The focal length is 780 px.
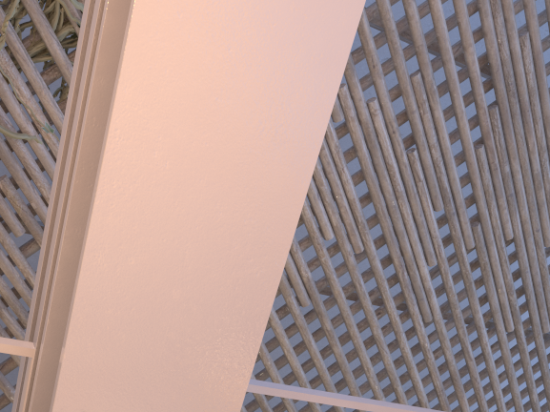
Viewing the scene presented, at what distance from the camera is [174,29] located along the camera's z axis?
1.81 ft

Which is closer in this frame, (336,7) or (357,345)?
(336,7)

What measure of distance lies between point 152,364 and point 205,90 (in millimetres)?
190

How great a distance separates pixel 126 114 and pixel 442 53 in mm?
2191

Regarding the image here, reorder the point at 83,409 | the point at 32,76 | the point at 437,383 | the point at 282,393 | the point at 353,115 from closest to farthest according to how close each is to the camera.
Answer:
the point at 83,409 < the point at 282,393 < the point at 32,76 < the point at 353,115 < the point at 437,383

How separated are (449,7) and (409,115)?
5.22ft

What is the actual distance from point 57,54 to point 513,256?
5.85 ft

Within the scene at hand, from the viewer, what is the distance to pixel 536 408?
10.7ft

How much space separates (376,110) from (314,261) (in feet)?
1.55

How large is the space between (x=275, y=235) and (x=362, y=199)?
209 centimetres

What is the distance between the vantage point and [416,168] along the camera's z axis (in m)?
2.67

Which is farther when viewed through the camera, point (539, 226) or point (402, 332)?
point (539, 226)

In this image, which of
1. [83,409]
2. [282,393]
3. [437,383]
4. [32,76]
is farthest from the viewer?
[437,383]

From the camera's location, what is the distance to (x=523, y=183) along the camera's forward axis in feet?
9.57

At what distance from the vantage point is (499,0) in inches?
105

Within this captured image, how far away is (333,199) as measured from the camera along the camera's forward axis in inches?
100

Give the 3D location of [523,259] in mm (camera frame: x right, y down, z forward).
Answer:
(903, 199, 2991)

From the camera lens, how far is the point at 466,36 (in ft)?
8.68

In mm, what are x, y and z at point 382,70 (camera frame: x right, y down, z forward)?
(314, -367, 2602)

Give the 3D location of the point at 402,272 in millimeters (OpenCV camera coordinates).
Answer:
(428, 220, 2731)

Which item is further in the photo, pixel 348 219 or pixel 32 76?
pixel 348 219

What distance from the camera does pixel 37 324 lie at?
2.15 ft

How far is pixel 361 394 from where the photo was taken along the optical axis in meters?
2.85
